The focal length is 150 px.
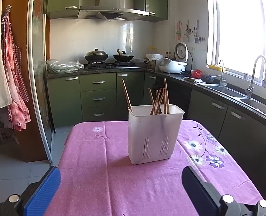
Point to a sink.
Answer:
[257, 106]

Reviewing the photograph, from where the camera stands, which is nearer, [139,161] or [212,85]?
[139,161]

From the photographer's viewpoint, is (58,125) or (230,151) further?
(58,125)

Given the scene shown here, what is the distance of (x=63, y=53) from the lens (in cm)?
193.0

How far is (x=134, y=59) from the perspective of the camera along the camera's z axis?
7.826 ft

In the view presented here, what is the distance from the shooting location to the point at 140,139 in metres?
0.370

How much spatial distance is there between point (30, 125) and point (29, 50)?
646 millimetres

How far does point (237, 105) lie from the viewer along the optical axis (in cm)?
82.8

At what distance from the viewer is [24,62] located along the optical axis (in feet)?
2.983

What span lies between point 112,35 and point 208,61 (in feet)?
4.791

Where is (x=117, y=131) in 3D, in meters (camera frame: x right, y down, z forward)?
(-0.060, 0.093, 0.569)

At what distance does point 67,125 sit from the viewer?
183.5cm

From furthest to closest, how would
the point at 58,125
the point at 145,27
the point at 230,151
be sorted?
the point at 145,27 → the point at 58,125 → the point at 230,151

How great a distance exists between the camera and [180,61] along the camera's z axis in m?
1.722

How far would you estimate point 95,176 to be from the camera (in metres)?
0.351

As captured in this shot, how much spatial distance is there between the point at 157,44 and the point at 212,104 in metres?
1.685

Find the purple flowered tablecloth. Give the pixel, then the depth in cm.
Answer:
[122,198], 29.4 cm

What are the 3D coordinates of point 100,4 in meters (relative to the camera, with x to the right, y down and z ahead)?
(-0.395, -1.441, 1.627)

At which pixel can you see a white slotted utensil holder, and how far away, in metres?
(154, 134), 0.375 metres

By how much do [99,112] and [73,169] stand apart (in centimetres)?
161.7
